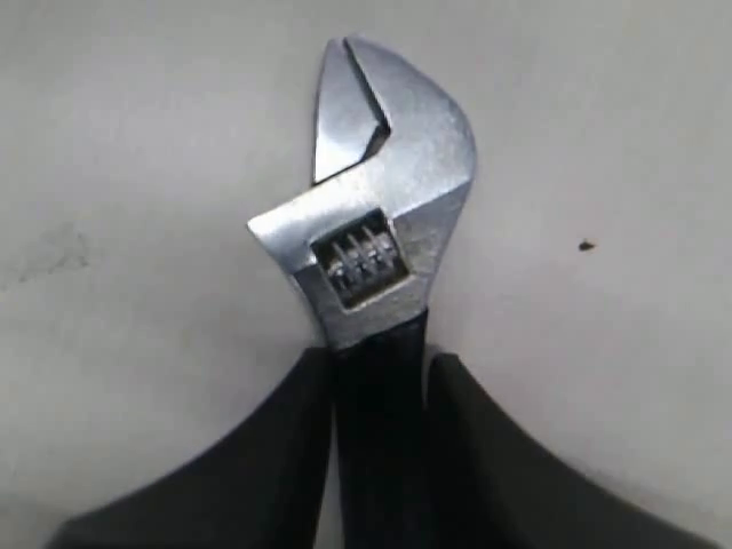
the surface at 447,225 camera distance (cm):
12.0
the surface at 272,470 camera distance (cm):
7.1
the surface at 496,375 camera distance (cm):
13.0
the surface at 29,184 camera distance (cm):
11.3
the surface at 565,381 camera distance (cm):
13.2
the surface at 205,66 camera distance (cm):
11.7
